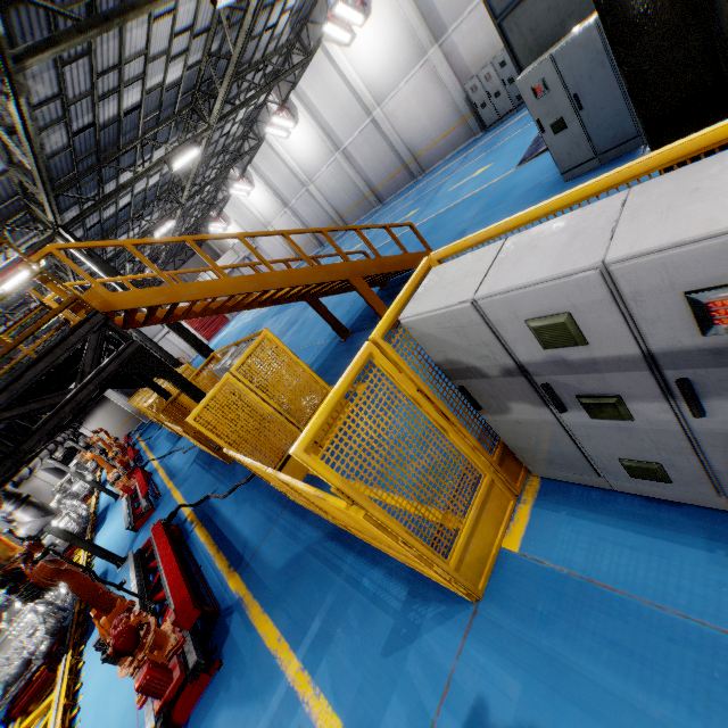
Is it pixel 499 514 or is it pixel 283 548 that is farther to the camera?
pixel 283 548

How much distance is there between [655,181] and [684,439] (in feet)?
4.77

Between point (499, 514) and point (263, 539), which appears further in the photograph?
point (263, 539)

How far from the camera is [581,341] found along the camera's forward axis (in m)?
1.94

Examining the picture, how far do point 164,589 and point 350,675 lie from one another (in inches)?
190

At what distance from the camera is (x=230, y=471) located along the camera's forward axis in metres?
9.32

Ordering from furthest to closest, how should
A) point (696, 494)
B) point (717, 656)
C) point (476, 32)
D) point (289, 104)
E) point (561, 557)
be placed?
point (289, 104), point (476, 32), point (561, 557), point (696, 494), point (717, 656)

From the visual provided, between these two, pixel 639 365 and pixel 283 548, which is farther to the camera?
pixel 283 548

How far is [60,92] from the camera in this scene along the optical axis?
30.6 ft

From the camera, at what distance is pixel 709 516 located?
8.23 ft

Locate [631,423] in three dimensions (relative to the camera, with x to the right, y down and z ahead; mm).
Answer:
(1660, 370, 2256)

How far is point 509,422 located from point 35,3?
1053 cm

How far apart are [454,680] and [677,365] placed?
9.29ft

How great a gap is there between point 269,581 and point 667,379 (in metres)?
5.41

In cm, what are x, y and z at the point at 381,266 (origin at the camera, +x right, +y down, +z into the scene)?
(41, -229, 855)

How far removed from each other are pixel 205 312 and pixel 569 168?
8302 mm

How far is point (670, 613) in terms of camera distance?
2318 mm

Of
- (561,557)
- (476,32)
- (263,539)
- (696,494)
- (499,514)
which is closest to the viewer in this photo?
(696,494)

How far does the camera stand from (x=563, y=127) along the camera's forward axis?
6902 mm

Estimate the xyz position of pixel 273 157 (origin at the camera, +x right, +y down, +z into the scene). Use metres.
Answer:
(-6.38, -14.56, 25.67)

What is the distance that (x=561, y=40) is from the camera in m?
6.45

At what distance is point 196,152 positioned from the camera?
15.4 meters

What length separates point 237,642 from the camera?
4.83 metres
